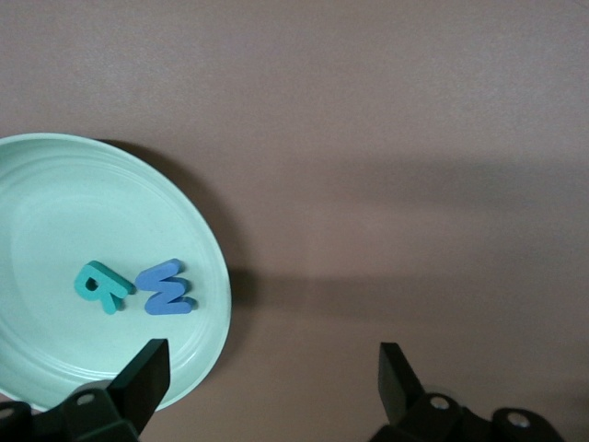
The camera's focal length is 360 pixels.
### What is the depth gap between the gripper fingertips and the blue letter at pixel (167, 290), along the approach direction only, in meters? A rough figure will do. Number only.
0.07

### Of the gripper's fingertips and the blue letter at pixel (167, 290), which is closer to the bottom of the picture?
the gripper's fingertips

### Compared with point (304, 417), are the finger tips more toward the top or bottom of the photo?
top

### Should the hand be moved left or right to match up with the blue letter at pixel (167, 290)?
left

